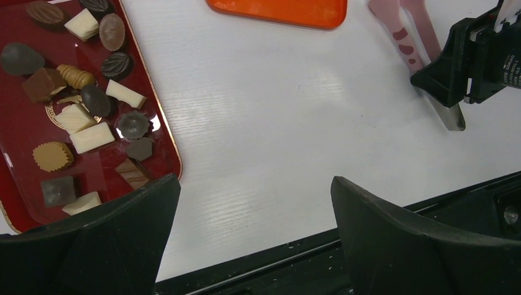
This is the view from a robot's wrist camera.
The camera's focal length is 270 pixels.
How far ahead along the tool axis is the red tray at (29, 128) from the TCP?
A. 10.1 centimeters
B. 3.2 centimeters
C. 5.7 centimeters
A.
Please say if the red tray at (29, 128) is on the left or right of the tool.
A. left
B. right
A.
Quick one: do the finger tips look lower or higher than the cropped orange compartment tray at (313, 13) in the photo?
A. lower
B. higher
A.
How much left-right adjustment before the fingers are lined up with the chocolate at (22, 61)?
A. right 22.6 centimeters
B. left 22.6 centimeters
B.
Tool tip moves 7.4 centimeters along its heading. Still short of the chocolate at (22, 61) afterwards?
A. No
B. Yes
B.
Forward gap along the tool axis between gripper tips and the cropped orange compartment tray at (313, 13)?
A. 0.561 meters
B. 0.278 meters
B.
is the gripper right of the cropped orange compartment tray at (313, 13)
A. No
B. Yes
A.
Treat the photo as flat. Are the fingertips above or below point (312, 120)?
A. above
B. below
B.
